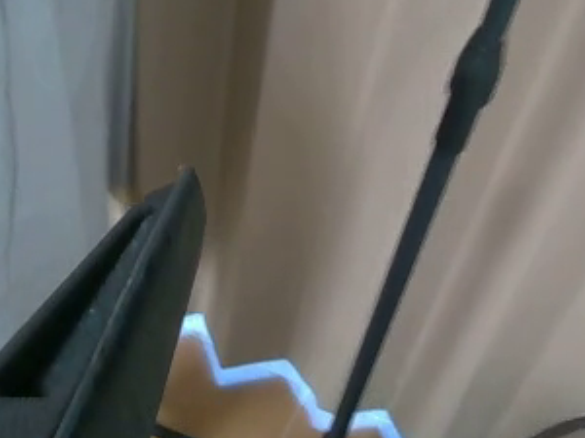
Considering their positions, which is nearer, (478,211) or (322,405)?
(478,211)

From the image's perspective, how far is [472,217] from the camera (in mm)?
768

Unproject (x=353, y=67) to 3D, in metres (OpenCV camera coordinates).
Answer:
(0.070, -0.166, 0.693)

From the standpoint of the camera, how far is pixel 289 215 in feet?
2.830

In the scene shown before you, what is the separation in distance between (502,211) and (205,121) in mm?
381

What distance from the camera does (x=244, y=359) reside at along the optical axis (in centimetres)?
111.0

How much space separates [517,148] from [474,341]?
1.132ft

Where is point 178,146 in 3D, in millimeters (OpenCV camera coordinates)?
(-140, -91, 839)

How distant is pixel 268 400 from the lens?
108.6 centimetres

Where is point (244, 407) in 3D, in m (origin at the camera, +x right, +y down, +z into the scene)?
(-0.074, 0.315, 1.068)

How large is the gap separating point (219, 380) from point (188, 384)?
0.168 ft

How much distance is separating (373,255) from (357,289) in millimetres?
72

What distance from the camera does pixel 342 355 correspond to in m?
1.018

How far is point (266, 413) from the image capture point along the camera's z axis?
1.068 m

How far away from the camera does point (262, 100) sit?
756 millimetres

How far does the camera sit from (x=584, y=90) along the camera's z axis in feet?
2.031

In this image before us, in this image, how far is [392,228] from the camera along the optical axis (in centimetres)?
81.4

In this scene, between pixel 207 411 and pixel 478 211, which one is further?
pixel 207 411

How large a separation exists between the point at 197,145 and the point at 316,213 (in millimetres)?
174

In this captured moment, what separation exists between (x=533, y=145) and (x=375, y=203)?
212 millimetres
